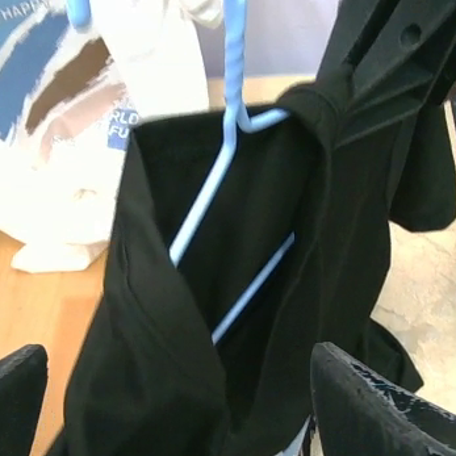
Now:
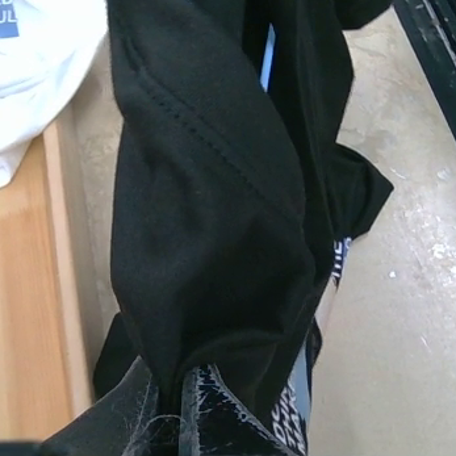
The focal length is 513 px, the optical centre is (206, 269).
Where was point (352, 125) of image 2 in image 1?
[402, 311]
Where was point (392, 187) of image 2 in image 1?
[422, 383]
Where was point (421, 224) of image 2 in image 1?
hidden
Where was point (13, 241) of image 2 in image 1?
[72, 322]
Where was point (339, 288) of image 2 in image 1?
out of view
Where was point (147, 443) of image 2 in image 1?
on the gripper
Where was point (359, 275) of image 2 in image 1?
out of view
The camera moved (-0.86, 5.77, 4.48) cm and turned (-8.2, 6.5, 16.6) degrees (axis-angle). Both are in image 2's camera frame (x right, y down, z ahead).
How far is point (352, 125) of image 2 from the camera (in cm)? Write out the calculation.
Same point in image 1: (402, 311)
Lens distortion: small
With the camera's turn undone = (402, 311) rotated by (8.2, -6.5, -16.6) degrees = (333, 190)
Shift in y = 190 - 125 = 65 px
Pixels from centre = 190 - 269 = -79 px
Depth = (focal length * move down - pixels from centre * move ahead) / shift = (513 * 5.77 - (-79) * 4.48) / 65 = (2960.01 - (-353.92)) / 65 = 3313.93 / 65 = 51.0 cm
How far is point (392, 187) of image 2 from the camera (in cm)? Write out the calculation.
Same point in image 1: (422, 383)
Lens distortion: small
With the camera's turn undone = (422, 383) rotated by (8.2, -6.5, -16.6) degrees = (366, 251)
Shift in y = 251 - 187 = 64 px
Pixels from centre = 251 - 269 = -18 px
Depth = (focal length * move down - pixels from centre * move ahead) / shift = (513 * 5.77 - (-18) * 4.48) / 64 = (2960.01 - (-80.64)) / 64 = 3040.65 / 64 = 47.5 cm
